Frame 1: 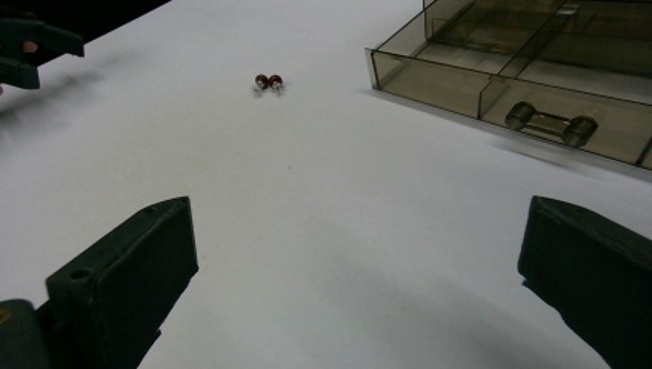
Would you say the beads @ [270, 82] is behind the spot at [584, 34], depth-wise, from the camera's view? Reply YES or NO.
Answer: YES
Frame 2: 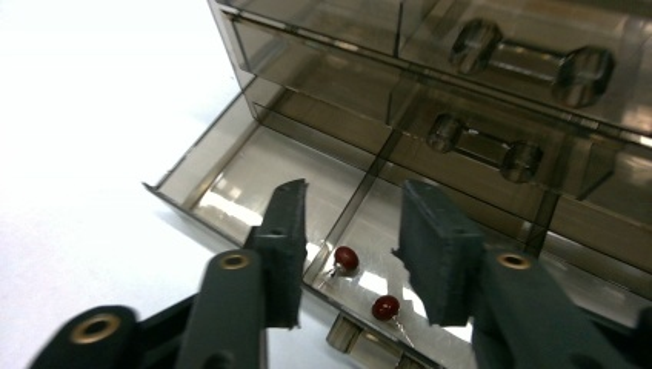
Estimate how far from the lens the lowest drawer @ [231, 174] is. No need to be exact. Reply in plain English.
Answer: Depth: 176 mm.
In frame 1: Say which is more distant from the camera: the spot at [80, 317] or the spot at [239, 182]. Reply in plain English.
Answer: The spot at [239, 182], I'd say.
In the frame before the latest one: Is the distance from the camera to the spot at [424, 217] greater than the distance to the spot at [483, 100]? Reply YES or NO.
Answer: NO
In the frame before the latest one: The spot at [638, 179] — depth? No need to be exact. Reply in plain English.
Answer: Maybe 141 mm.
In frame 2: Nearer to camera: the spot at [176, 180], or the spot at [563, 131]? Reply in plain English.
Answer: the spot at [563, 131]
